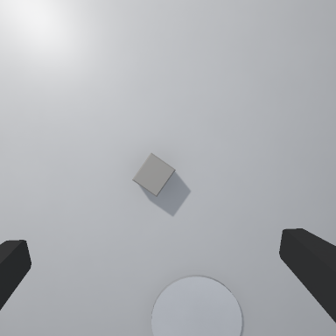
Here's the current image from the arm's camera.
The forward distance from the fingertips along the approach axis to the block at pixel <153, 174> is 10.0 cm.
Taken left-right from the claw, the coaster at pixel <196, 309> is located 4.3 cm right.
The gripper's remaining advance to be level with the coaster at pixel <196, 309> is 8.3 cm.
